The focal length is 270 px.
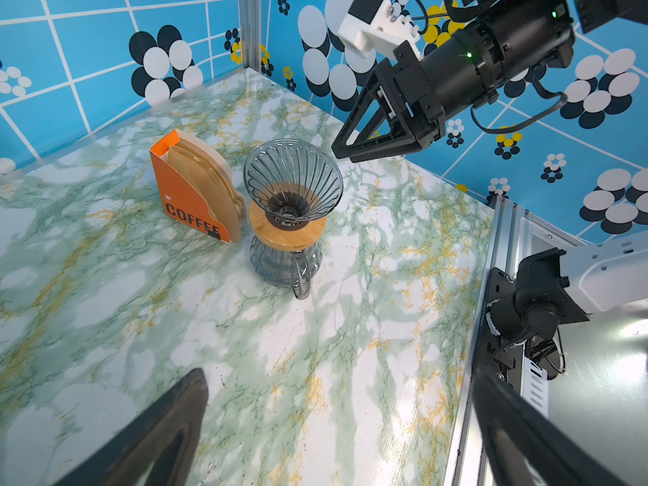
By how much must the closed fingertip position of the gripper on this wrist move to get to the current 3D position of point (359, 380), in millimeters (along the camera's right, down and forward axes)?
(45, 124, 274)

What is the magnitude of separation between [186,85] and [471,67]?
2.101 ft

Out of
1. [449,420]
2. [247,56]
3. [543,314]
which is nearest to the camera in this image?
[543,314]

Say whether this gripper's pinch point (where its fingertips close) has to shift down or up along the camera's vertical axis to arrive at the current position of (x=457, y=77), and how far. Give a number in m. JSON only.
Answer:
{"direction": "up", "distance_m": 0.173}

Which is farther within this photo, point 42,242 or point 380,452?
point 42,242

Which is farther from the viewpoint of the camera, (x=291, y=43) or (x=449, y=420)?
(x=291, y=43)

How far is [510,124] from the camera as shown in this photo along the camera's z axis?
1.731ft

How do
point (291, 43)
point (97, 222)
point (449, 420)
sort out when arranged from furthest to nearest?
1. point (291, 43)
2. point (97, 222)
3. point (449, 420)

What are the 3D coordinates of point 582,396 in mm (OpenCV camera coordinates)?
(396, 220, 411)

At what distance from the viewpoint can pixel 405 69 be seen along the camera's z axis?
212 millimetres

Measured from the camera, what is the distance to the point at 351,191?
1.787 feet

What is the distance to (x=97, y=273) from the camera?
380 millimetres

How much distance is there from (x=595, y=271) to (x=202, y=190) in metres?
0.487

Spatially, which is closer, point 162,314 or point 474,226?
point 162,314

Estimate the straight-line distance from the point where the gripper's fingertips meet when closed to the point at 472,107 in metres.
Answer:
0.249

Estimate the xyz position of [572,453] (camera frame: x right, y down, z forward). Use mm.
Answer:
(56, 44, 62)

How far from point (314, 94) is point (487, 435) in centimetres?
76.9

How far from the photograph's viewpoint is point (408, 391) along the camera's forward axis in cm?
37.5

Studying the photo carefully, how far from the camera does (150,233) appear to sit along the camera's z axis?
42.1 centimetres

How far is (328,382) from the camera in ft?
1.192

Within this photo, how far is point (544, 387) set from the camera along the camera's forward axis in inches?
16.03

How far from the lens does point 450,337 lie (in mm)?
424

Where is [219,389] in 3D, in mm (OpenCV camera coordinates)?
(-121, 160, 340)

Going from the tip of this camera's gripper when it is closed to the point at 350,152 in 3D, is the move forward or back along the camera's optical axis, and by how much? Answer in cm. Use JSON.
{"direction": "forward", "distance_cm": 16.8}

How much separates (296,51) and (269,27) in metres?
0.087

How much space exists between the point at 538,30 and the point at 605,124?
1.439 feet

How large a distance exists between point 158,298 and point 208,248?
8.9 cm
